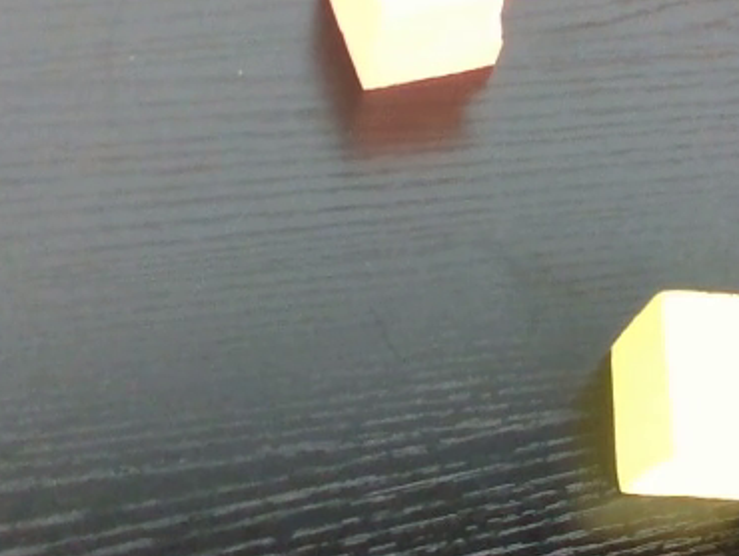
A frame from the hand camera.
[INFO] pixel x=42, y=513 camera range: 10 in.
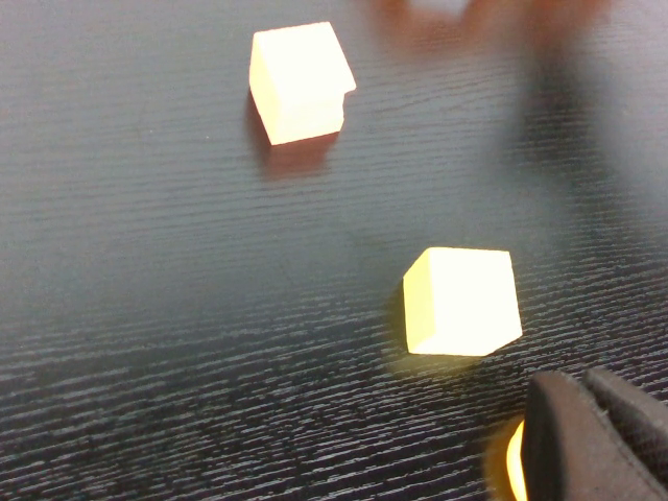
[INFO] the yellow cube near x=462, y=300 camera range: 10 in.
